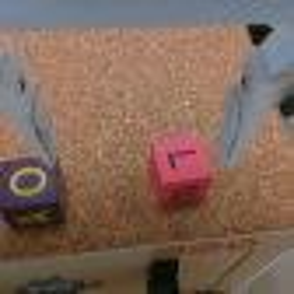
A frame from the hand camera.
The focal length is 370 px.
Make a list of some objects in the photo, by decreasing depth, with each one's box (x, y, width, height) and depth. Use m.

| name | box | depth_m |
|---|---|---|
| pink letter cube | [150, 136, 64, 67] | 0.241 |
| purple letter cube | [0, 158, 63, 70] | 0.224 |

